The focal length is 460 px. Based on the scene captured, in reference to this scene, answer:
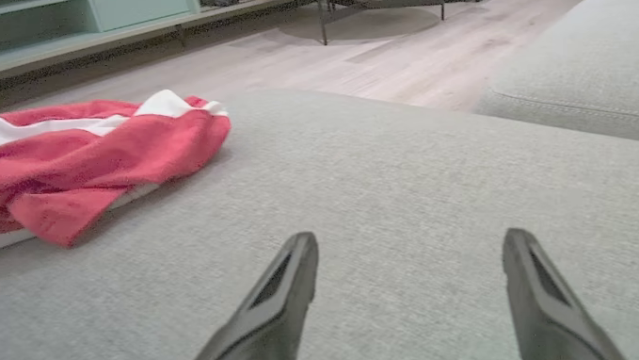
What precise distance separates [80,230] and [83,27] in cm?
208.2

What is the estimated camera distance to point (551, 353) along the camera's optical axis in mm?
72

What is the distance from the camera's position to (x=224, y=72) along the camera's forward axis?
201.7cm

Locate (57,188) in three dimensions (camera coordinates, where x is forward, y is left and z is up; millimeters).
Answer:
(299, 150, -5)

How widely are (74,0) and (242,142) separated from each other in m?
1.975

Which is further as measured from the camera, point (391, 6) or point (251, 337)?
point (391, 6)

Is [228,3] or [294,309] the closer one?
[294,309]

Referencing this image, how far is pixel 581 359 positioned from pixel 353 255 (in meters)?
0.168

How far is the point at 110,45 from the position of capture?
7.865ft

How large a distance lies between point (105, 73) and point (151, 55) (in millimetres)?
275

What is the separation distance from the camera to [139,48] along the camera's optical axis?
255.1 centimetres

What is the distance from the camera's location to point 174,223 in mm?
291

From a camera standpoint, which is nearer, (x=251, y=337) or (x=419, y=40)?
(x=251, y=337)

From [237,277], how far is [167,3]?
2212 mm

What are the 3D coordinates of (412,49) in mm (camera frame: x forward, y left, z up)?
(1980, -397, 555)

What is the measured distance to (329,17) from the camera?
8.392ft

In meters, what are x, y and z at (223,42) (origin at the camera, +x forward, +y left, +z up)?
(2.490, 0.466, 0.681)

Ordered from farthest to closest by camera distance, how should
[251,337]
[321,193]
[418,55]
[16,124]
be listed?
1. [418,55]
2. [16,124]
3. [321,193]
4. [251,337]

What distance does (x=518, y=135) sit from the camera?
344 millimetres

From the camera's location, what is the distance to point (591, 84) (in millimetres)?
485

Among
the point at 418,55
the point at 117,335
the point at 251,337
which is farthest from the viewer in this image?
the point at 418,55

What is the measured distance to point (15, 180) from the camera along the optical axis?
285 mm

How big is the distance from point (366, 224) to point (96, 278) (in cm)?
14.1
